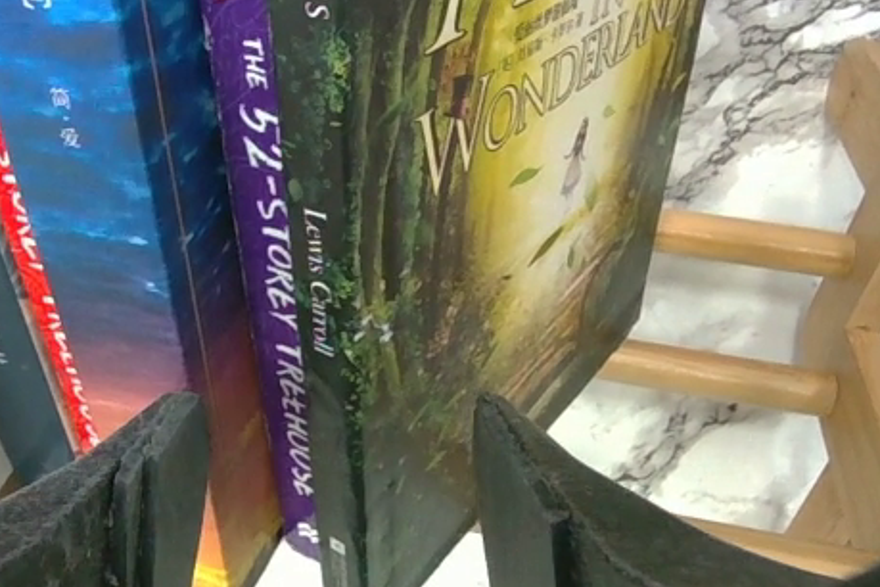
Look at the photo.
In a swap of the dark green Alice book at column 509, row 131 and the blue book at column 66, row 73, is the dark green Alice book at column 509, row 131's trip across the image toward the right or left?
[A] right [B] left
[B] left
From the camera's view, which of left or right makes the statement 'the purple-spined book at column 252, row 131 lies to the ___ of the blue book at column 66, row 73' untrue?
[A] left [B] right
[A] left
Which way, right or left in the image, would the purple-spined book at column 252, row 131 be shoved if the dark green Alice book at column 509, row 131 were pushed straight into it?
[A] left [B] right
[A] left
